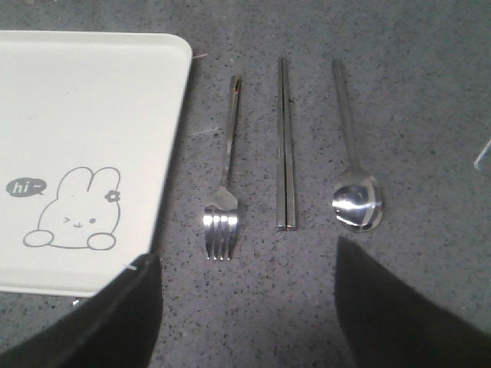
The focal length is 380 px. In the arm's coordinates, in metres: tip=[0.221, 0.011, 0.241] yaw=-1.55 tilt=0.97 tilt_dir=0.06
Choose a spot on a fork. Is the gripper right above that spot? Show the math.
Fork: pixel (220, 220)
Where the gripper would land: (267, 358)
Gap right in the picture ≈ -0.029 m
Gap up in the picture ≈ 0.091 m
Picture right, in the arm's axes = (cos(yaw), sin(yaw)) = (cos(-1.55), sin(-1.55)) = (0.021, -1.000)
Picture up, in the arm's axes = (-sin(yaw), cos(yaw)) = (1.000, 0.021)
Move = gap right × picture right + gap up × picture up = -0.029 × (0.021, -1.000) + 0.091 × (1.000, 0.021) = (0.090, 0.031) m
Goal = tip + move = (0.221, 0.011) + (0.090, 0.031) = (0.311, 0.042) m
Distance to move = √(0.090² + 0.031²) = 0.095 m
Lined up (within 0.02 m)? 0.095 ≥ 0.02, so no
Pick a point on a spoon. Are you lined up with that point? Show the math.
Spoon: pixel (357, 198)
Where the gripper would land: (267, 358)
Gap right in the picture ≈ 0.072 m
Gap up in the picture ≈ 0.108 m
Picture right, in the arm's axes = (cos(yaw), sin(yaw)) = (cos(-1.55), sin(-1.55)) = (0.021, -1.000)
Picture up, in the arm's axes = (-sin(yaw), cos(yaw)) = (1.000, 0.021)
Move = gap right × picture right + gap up × picture up = 0.072 × (0.021, -1.000) + 0.108 × (1.000, 0.021) = (0.110, -0.070) m
Goal = tip + move = (0.221, 0.011) + (0.110, -0.070) = (0.331, -0.059) m
Distance to move = √(0.110² + (-0.070)²) = 0.130 m
Lined up (within 0.02 m)? 0.130 ≥ 0.02, so no
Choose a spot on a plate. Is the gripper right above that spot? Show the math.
Plate: pixel (90, 100)
Where the gripper would land: (267, 358)
Gap right in the picture ≈ -0.152 m
Gap up in the picture ≈ 0.220 m
Picture right, in the arm's axes = (cos(yaw), sin(yaw)) = (cos(-1.55), sin(-1.55)) = (0.021, -1.000)
Picture up, in the arm's axes = (-sin(yaw), cos(yaw)) = (1.000, 0.021)
Move = gap right × picture right + gap up × picture up = -0.152 × (0.021, -1.000) + 0.220 × (1.000, 0.021) = (0.217, 0.157) m
Goal = tip + move = (0.221, 0.011) + (0.217, 0.157) = (0.438, 0.168) m
Distance to move = √(0.217² + 0.157²) = 0.268 m
Lined up (within 0.02 m)? 0.268 ≥ 0.02, so no
